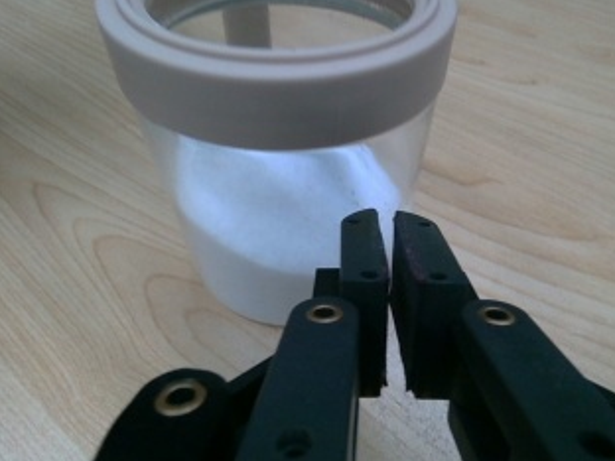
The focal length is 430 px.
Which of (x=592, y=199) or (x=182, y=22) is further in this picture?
(x=592, y=199)

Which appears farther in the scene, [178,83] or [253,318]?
[253,318]

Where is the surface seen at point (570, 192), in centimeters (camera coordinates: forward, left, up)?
(18.1, -11.8, 1.7)

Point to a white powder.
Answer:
(278, 233)

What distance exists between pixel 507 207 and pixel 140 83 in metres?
0.149

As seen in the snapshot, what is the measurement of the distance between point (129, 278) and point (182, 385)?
0.353 ft

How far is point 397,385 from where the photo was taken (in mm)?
128

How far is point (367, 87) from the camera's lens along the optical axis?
3.02 inches

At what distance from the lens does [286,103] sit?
7.6cm

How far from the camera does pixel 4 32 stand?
27.9 cm

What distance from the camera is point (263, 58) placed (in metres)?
0.075

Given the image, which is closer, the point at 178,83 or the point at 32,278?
the point at 178,83

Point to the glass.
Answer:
(231, 263)

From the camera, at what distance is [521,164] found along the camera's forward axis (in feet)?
0.634

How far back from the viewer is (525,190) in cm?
18.2

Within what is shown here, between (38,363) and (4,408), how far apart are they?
1.4cm

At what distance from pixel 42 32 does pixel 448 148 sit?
0.839 feet

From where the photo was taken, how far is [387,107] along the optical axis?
0.268ft

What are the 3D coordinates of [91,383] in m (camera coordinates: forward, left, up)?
(0.134, 0.064, -0.046)
